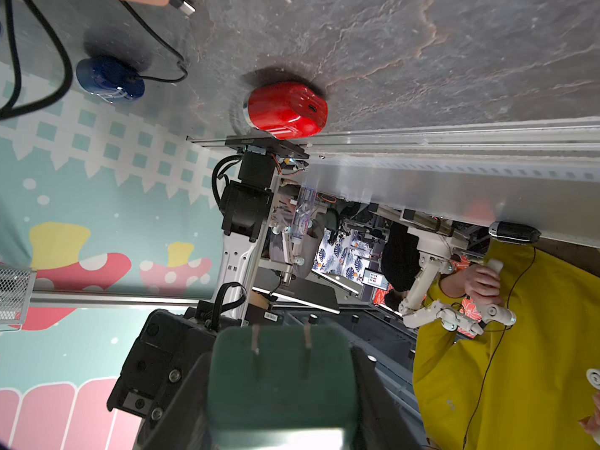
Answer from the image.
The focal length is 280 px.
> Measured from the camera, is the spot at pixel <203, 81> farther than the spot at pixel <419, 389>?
no
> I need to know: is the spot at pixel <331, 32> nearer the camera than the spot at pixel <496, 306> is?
yes
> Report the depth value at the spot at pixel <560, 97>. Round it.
The distance from the camera to the spot at pixel <560, 97> comes out to 7 in.
